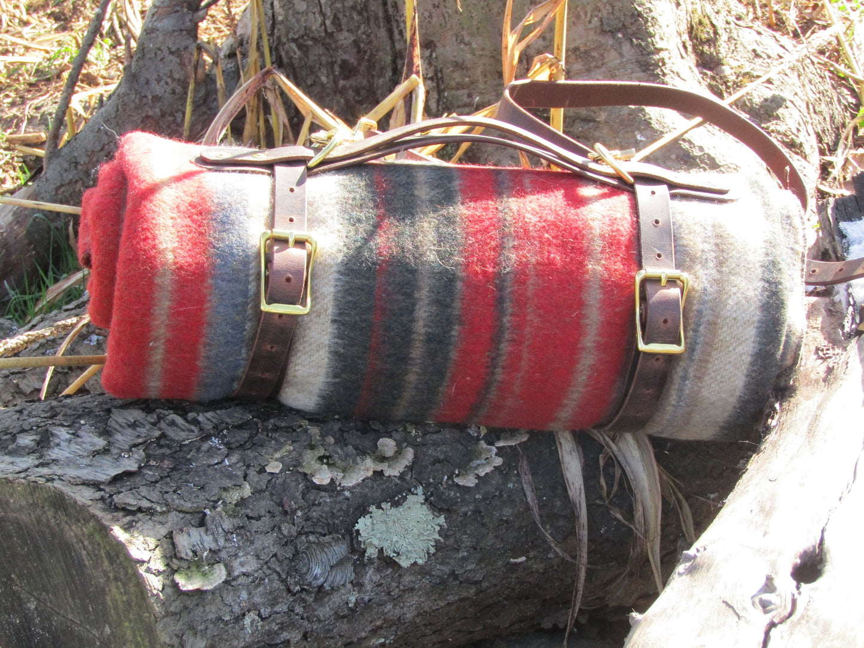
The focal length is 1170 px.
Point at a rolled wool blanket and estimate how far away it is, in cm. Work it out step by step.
Pixel: (437, 294)
Edge pixels: (85, 263), (800, 314)
Size in the image = √((800 − 85)² + (314 − 263)²) = 717 px
Real size ≈ 49.2 cm
Distance from the camera = focal length × real size / size in the image = 1170 × 49.2 / 717 = 80.3 cm
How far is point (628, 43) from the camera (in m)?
1.097
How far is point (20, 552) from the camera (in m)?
0.797
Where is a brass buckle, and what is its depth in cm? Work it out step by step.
Pixel: (638, 303)
Edge pixels: (658, 352), (663, 269)
Size in the image = √((663 − 658)² + (352 − 269)²) = 83 px
Real size ≈ 5.6 cm
Distance from the camera = focal length × real size / size in the image = 1170 × 5.6 / 83 = 78.9 cm
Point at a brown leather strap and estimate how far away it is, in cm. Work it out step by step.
Pixel: (436, 138)
Edge pixels: (203, 151), (726, 190)
Size in the image = √((726 − 203)² + (190 − 151)²) = 524 px
Real size ≈ 37.2 cm
Distance from the camera = focal length × real size / size in the image = 1170 × 37.2 / 524 = 83.1 cm
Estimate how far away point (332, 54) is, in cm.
121.0
